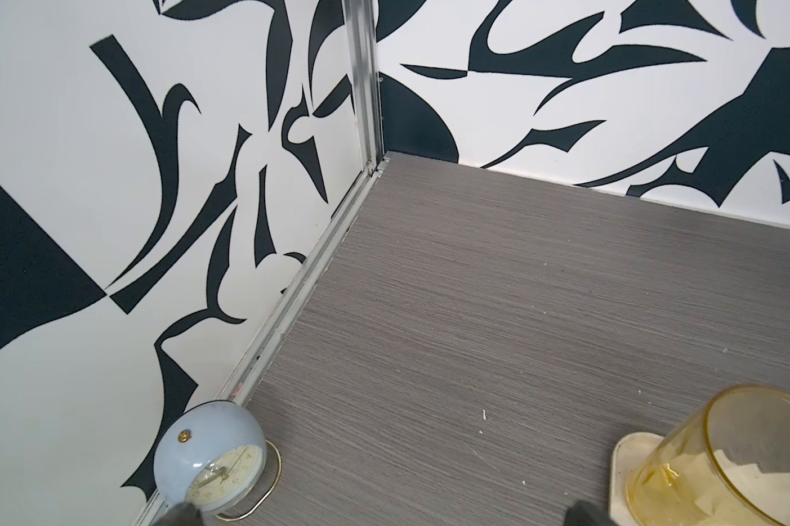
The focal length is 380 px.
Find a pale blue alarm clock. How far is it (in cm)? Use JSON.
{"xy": [209, 453], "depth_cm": 29.5}
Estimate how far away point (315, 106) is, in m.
0.50
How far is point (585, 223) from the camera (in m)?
0.52
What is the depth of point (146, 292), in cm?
34.4
